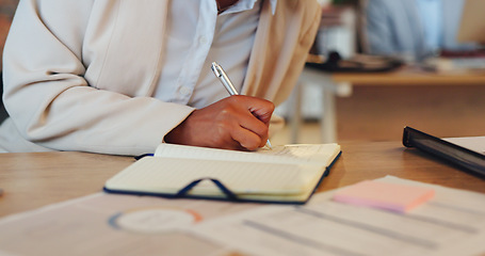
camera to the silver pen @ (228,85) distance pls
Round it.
Approximately 44 in.
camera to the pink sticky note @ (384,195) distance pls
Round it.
Approximately 30 in.
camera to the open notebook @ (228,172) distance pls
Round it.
Approximately 33 in.
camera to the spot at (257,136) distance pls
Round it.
Approximately 39 in.
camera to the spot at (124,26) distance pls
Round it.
Approximately 44 in.
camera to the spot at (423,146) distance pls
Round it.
Approximately 39 in.
